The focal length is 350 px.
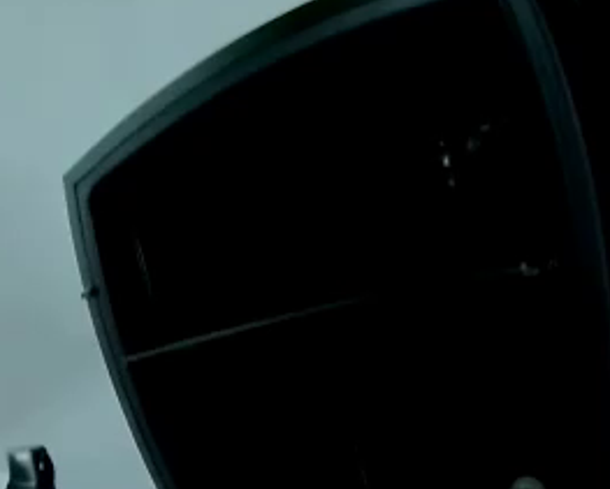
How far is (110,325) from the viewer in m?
0.28

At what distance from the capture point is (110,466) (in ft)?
1.70

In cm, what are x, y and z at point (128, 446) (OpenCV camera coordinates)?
(-34.5, 33.9, 56.3)

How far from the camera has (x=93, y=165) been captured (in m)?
0.29

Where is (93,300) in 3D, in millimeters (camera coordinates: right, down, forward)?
(-180, 37, 290)

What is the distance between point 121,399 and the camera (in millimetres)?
280

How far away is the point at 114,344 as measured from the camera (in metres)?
0.28

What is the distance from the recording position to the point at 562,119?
0.10 meters

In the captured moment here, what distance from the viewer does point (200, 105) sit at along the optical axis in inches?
9.30

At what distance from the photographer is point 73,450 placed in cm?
48.7

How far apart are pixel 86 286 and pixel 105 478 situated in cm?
44.0

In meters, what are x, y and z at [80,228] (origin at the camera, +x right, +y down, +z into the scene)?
(-0.192, -0.023, 0.299)

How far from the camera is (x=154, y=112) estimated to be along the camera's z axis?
0.26 metres
